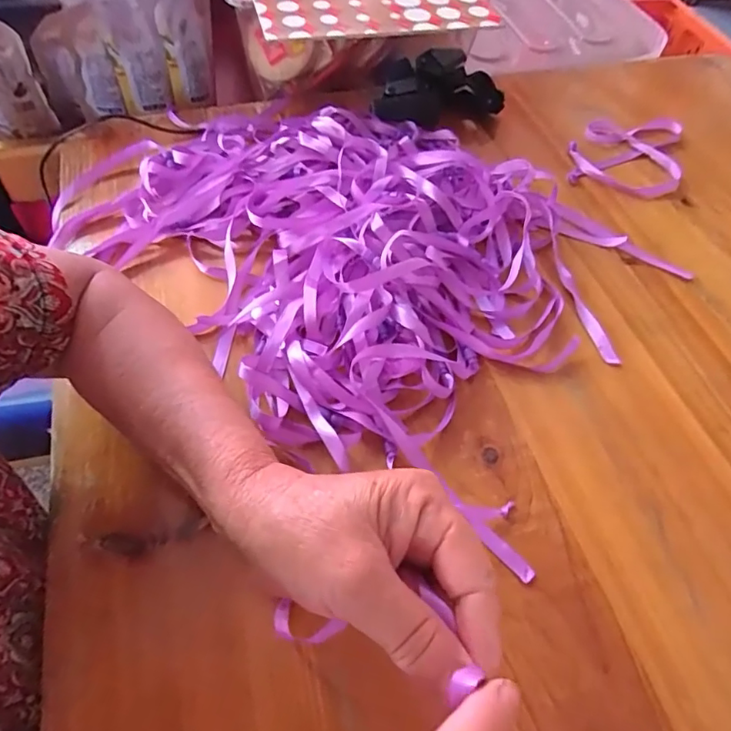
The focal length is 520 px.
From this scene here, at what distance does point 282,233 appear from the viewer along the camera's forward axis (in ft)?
1.404

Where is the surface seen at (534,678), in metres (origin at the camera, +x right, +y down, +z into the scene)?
(0.089, 0.165, 0.276)

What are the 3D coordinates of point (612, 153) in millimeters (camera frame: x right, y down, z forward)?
(266, -228, 565)

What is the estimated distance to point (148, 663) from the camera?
276 mm

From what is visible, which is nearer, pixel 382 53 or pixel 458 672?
pixel 458 672

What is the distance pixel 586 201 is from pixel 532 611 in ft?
1.287

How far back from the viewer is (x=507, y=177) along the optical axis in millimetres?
469

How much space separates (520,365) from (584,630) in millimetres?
175

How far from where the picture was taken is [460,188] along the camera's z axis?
0.462 metres

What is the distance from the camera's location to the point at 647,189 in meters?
0.513

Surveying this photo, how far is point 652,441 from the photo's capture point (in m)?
0.358

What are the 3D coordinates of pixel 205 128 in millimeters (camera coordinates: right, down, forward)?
(-161, -239, 529)

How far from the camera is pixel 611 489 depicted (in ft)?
1.107

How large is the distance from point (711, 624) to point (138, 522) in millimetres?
339

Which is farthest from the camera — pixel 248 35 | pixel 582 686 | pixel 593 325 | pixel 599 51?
pixel 599 51

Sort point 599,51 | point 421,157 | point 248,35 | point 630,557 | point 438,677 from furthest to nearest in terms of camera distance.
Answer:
point 599,51
point 248,35
point 421,157
point 630,557
point 438,677

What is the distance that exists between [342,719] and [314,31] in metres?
0.527

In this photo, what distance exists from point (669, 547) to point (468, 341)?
0.595 feet

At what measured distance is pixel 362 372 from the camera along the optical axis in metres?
0.362

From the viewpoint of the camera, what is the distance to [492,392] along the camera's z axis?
0.381 meters

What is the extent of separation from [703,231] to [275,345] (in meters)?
0.427

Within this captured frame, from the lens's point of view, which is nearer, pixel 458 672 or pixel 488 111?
pixel 458 672

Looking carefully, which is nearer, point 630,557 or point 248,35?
point 630,557
